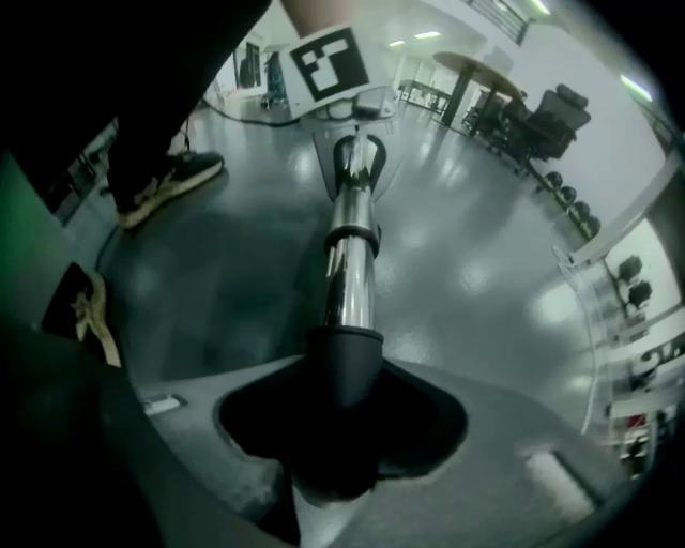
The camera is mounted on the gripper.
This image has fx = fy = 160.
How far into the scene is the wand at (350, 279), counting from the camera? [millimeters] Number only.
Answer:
110
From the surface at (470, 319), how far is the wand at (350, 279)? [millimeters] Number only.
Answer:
186
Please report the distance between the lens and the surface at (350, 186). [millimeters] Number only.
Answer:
142
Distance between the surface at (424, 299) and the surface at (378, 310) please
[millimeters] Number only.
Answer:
63
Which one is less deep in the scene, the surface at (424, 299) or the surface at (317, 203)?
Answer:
surface at (424, 299)
